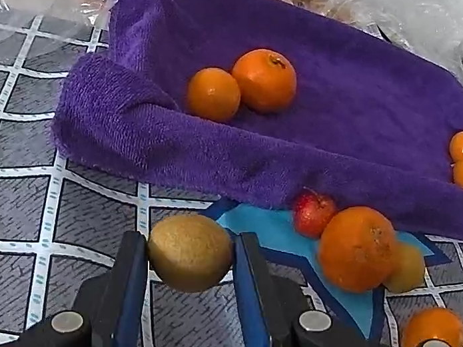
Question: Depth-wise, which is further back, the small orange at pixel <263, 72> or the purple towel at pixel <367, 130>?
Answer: purple towel

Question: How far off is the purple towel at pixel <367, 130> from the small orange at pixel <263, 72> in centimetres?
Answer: 10.9

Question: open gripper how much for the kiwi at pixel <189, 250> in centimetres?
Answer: 2.4

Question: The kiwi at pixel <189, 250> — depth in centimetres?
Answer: 11.0

